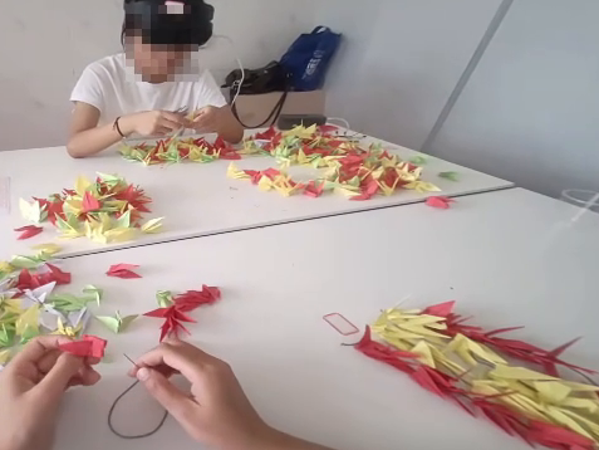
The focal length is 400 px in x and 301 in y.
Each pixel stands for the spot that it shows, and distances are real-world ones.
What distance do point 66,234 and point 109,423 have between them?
371 mm

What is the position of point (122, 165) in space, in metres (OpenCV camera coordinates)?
(-0.402, -0.188, 0.856)

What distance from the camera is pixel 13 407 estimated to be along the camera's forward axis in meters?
0.252

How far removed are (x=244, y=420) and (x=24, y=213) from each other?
0.540 m

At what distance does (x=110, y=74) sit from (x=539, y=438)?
1.067m

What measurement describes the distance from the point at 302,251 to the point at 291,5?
192.2cm

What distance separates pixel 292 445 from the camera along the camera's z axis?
0.316m

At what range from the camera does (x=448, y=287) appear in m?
0.656

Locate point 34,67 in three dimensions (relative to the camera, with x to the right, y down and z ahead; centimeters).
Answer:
(-112.9, -94.3, 147.6)

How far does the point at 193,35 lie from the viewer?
76.9cm

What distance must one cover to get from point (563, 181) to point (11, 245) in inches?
82.84

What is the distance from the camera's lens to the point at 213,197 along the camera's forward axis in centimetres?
77.4

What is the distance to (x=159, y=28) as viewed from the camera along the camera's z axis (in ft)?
2.378

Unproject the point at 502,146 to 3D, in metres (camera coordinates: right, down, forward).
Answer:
(0.749, -0.420, 2.002)

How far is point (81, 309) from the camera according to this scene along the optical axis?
42.7 centimetres

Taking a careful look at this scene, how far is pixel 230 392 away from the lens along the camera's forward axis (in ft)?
1.063

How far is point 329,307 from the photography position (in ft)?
1.816
